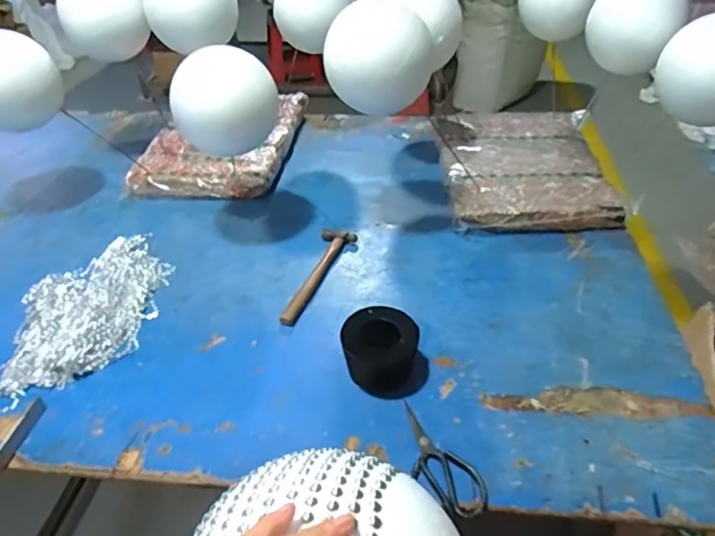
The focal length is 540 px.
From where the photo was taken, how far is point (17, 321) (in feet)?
3.25

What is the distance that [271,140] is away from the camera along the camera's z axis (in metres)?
1.44

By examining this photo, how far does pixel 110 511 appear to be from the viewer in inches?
56.33

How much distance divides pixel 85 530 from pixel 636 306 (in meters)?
1.42

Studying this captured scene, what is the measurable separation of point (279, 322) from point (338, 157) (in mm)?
692

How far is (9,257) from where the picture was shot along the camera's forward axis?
3.851 feet

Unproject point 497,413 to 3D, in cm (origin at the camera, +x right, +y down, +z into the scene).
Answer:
(20.5, 21.3, 78.9)

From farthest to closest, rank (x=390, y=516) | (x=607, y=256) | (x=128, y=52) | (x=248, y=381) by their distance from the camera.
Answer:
(x=128, y=52) → (x=607, y=256) → (x=248, y=381) → (x=390, y=516)

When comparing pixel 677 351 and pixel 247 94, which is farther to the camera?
pixel 247 94

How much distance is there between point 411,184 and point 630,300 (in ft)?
1.92

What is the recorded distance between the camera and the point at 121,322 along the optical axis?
95.6 cm

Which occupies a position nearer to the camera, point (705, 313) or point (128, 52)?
point (705, 313)

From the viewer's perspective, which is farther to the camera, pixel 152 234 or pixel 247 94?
pixel 152 234

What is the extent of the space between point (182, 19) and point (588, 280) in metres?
1.05

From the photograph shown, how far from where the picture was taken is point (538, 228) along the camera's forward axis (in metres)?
1.15

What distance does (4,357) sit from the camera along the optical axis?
36.13 inches

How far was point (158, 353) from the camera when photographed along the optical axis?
91.1 centimetres

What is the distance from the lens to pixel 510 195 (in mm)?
1194

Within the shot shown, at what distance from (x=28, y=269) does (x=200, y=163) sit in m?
0.46

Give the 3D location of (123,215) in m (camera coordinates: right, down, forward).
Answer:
(-0.563, -0.127, 1.294)

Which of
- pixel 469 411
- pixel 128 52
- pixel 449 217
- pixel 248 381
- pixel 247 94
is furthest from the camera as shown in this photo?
pixel 128 52

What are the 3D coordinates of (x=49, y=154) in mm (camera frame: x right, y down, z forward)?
(-865, -320, 1510)

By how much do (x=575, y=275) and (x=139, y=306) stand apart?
82.9cm
